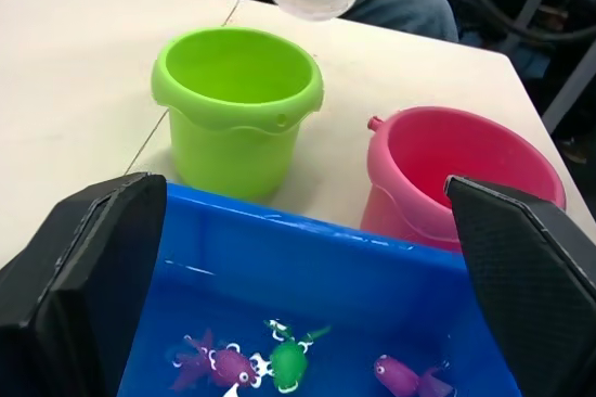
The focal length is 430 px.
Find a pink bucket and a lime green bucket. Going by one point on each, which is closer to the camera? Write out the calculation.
Pink bucket: at (427, 131), depth ≈ 27.7 cm
Lime green bucket: at (254, 112), depth ≈ 23.9 cm
Compare the depths: 23.9 < 27.7
Answer: lime green bucket
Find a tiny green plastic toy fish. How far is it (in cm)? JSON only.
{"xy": [289, 363], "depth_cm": 19.9}
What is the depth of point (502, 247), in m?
0.08
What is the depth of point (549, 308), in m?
0.06
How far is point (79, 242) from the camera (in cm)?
6.3
